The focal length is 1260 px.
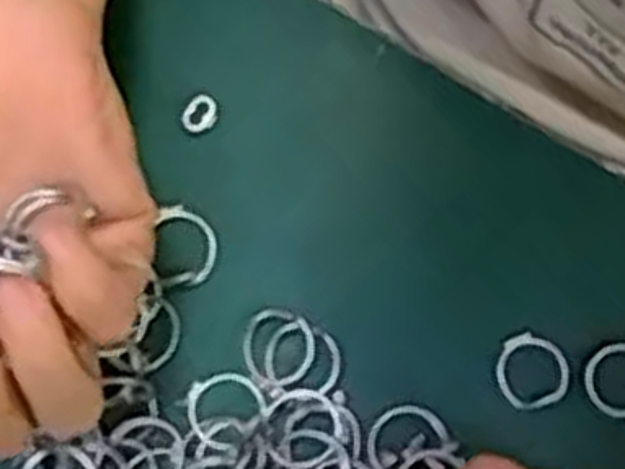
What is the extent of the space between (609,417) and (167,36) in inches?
6.50

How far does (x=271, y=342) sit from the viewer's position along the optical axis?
0.358m

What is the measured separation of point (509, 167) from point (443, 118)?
0.025 metres

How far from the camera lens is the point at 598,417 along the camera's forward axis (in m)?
0.347

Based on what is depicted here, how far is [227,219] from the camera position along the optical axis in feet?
1.207

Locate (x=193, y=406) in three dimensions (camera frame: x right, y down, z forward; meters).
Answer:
(-0.032, 0.047, 0.356)

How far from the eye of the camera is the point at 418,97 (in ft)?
1.226

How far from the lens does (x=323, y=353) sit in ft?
1.169

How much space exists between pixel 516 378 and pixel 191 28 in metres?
0.137

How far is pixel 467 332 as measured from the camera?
0.356 meters

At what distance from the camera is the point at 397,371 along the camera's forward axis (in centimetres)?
35.5

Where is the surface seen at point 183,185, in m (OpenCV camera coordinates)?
(-0.037, -0.015, 0.368)

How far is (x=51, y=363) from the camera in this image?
0.923 ft

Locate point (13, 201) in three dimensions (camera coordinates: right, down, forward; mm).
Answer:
(-71, -8, 306)

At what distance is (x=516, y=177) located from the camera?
36.4cm
